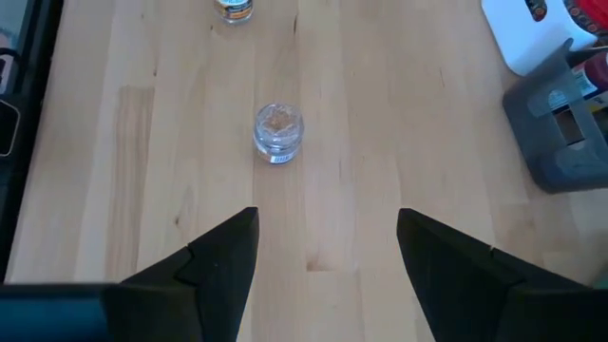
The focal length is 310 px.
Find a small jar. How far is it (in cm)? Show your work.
Position in the image: (279, 123)
Endpoints: (254, 133), (302, 133)
Span in the image = 302 - 254 = 48 px
Actual span ≈ 3.9 cm
Depth = focal length * actual span / span in the image = 310 * 3.9 / 48 = 25.2 cm
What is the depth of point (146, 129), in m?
0.283
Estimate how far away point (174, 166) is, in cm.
27.8
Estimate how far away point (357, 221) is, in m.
0.286
